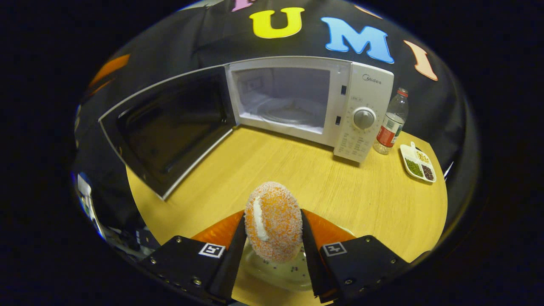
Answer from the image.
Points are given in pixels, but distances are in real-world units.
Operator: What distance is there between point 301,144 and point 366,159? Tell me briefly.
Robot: Between point 301,144 and point 366,159, the distance is 7.4 inches.
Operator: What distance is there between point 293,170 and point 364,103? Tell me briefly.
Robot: Between point 293,170 and point 364,103, the distance is 8.5 inches.
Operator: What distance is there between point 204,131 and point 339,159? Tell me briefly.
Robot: Between point 204,131 and point 339,159, the distance is 13.9 inches.
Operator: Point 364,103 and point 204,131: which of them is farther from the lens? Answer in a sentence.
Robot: From the camera's viewpoint, the farther of point 364,103 and point 204,131 is point 204,131.
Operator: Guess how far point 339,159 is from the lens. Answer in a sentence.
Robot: The distance from the camera to point 339,159 comes out to 12.3 inches.
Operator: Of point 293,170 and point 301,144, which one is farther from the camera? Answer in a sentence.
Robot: Looking at point 301,144 and point 293,170, the one further back is point 301,144.
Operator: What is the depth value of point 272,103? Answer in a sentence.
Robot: Seen from the camera, point 272,103 lies at a depth of 15.6 inches.
